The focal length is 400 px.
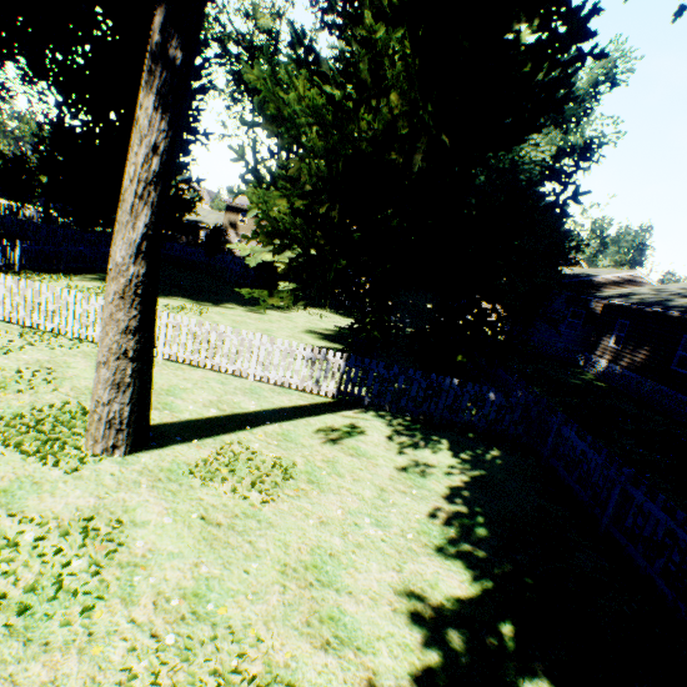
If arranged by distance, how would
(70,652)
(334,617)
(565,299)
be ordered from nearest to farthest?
(70,652), (334,617), (565,299)

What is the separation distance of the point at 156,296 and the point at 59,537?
131 inches

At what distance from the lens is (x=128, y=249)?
18.5 ft

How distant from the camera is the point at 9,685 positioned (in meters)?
3.17

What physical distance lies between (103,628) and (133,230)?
4.64 meters

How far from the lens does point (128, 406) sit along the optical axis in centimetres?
615

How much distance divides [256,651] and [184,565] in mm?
1305

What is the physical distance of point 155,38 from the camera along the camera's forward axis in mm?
5168

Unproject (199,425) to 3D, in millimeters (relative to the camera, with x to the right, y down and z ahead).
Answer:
(-2780, 1581, 7781)

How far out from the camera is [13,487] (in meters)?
5.20

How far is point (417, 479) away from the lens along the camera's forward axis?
24.8ft

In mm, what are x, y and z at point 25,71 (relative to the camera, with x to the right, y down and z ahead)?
(-26153, -22359, 33060)

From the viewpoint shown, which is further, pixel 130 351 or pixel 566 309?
pixel 566 309

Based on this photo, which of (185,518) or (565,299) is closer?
(185,518)

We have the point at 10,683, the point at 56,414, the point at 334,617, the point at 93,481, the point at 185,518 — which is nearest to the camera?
the point at 10,683

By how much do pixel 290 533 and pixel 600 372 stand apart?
78.2 feet

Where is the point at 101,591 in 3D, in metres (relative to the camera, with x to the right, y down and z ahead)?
(-2.42, 2.48, 4.07)

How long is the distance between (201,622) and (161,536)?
4.28 feet

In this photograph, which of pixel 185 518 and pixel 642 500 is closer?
pixel 185 518

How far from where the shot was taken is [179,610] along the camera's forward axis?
159 inches

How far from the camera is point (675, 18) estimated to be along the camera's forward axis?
9.20 m

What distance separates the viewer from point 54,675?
3.30 m

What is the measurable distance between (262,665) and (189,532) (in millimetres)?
1896
